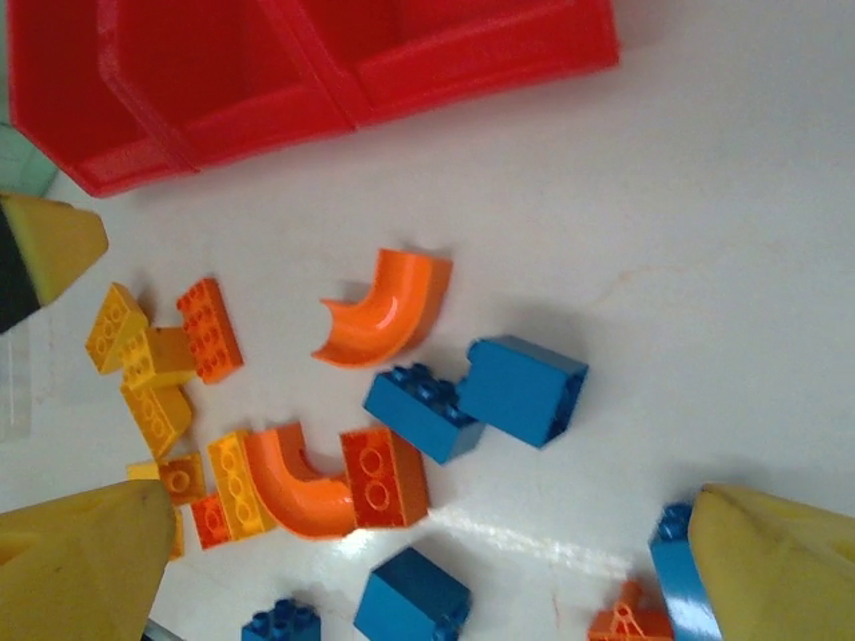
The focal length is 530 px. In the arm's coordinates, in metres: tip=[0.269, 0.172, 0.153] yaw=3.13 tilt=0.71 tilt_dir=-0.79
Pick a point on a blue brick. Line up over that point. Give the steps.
Blue brick: at (410, 401)
Spot straight below the gripper: (609, 406)
Gap right in the image ≈ -0.077 m
Gap up in the image ≈ 0.000 m
Image right, in the arm's axes = (cos(yaw), sin(yaw)) = (cos(3.13), sin(3.13)) = (-1.000, 0.012)
Image up, in the arm's axes = (-sin(yaw), cos(yaw)) = (-0.012, -1.000)
Move = gap right × image right + gap up × image up = -0.077 × (-1.000, 0.012) + 0.000 × (-0.012, -1.000) = (0.077, -0.001) m
New position = tip + move = (0.269, 0.172) + (0.077, -0.001) = (0.346, 0.171) m
Length of the move = √(0.077² + (-0.001)²) = 0.077 m
Lined up before moving (within 0.02 m)? 0.077 ≥ 0.02, so no
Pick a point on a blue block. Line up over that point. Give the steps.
Blue block: at (410, 601)
Spot straight below the gripper: (609, 406)
Gap right in the image ≈ -0.078 m
Gap up in the image ≈ -0.089 m
Image right, in the arm's axes = (cos(yaw), sin(yaw)) = (cos(3.13), sin(3.13)) = (-1.000, 0.012)
Image up, in the arm's axes = (-sin(yaw), cos(yaw)) = (-0.012, -1.000)
Move = gap right × image right + gap up × image up = -0.078 × (-1.000, 0.012) + (-0.089) × (-0.012, -1.000) = (0.079, 0.088) m
New position = tip + move = (0.269, 0.172) + (0.079, 0.088) = (0.348, 0.260) m
Length of the move = √(0.079² + 0.088²) = 0.118 m
Lined up before moving (within 0.02 m)? 0.118 ≥ 0.02, so no
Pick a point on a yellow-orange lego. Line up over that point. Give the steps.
Yellow-orange lego: at (120, 319)
Spot straight below the gripper: (609, 406)
Gap right in the image ≈ -0.329 m
Gap up in the image ≈ 0.035 m
Image right, in the arm's axes = (cos(yaw), sin(yaw)) = (cos(3.13), sin(3.13)) = (-1.000, 0.012)
Image up, in the arm's axes = (-sin(yaw), cos(yaw)) = (-0.012, -1.000)
Move = gap right × image right + gap up × image up = -0.329 × (-1.000, 0.012) + 0.035 × (-0.012, -1.000) = (0.329, -0.039) m
New position = tip + move = (0.269, 0.172) + (0.329, -0.039) = (0.598, 0.133) m
Length of the move = √(0.329² + (-0.039)²) = 0.331 m
Lined up before moving (within 0.02 m)? 0.331 ≥ 0.02, so no
